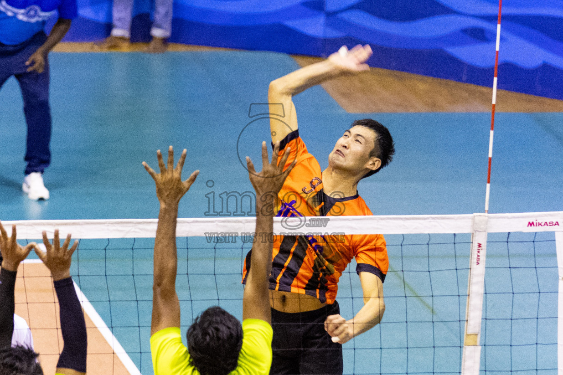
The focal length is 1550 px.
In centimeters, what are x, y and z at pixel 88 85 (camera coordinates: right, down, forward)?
(-293, -154, 2344)

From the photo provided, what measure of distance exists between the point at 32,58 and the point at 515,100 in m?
10.6

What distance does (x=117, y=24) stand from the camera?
26978mm

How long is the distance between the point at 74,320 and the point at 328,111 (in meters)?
16.0

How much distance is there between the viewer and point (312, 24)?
27.3 meters

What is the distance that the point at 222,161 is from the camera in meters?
19.1

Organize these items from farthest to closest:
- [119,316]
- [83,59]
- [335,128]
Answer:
[83,59] > [335,128] > [119,316]

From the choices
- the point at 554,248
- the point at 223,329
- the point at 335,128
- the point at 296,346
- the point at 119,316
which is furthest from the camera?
the point at 335,128

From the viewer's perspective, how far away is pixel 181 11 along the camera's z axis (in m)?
27.9

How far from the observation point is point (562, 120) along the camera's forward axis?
2293 centimetres

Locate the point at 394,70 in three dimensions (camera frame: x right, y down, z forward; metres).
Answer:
(1.95, -2.02, 26.63)

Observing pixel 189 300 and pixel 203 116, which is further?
pixel 203 116

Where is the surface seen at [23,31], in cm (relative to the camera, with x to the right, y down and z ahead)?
(-268, -163, 1607)

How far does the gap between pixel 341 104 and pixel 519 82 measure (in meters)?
3.29

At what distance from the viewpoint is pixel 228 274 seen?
14053mm

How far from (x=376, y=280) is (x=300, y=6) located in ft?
62.7

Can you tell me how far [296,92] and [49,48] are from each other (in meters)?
7.80

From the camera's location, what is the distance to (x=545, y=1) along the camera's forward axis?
23742mm

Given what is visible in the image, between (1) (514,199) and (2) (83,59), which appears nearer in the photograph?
(1) (514,199)

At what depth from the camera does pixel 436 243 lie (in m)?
13.5

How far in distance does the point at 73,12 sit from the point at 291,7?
37.5 ft

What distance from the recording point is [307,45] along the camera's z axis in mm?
27480

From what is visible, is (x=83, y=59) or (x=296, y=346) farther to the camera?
(x=83, y=59)
